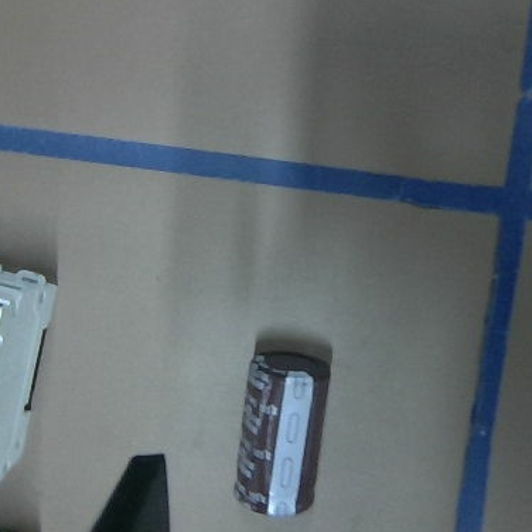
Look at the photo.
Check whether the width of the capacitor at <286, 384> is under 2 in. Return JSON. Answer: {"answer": true}
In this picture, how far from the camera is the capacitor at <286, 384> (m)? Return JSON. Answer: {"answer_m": 0.227}
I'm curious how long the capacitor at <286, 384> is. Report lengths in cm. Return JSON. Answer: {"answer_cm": 5.6}
